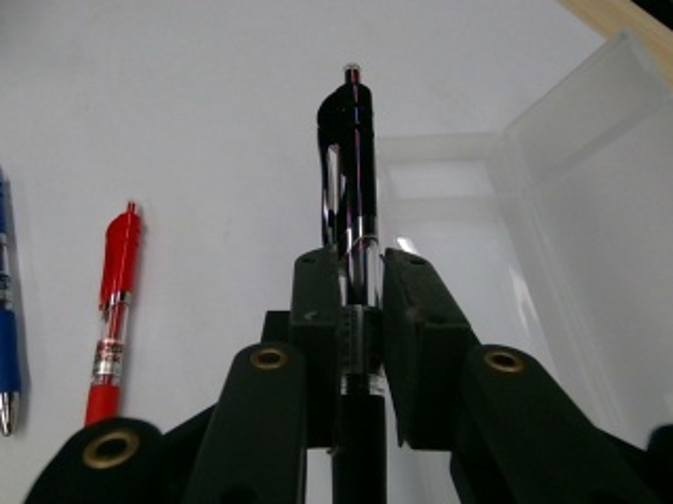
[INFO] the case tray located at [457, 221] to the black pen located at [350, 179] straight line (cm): 16
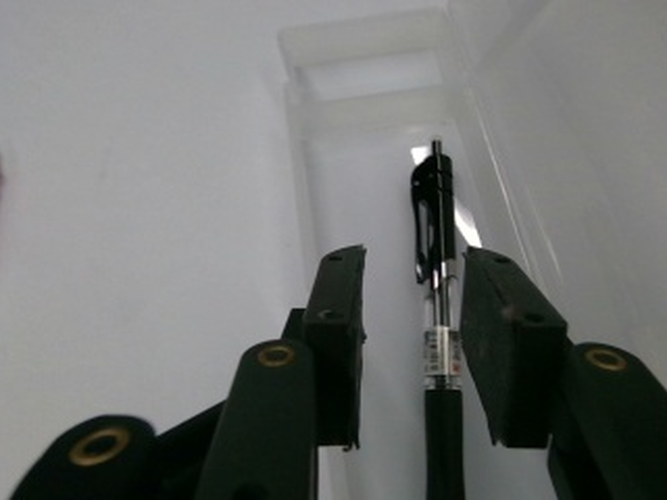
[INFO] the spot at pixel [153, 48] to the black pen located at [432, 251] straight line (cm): 17
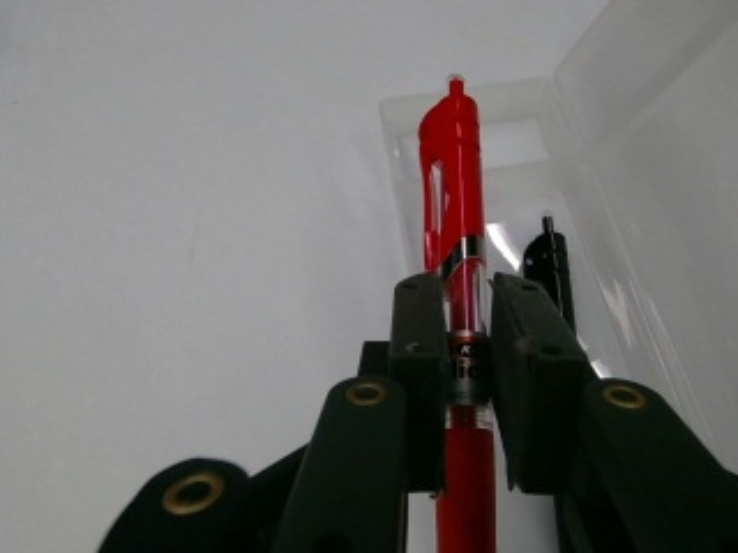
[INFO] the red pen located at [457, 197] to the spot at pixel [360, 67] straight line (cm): 17
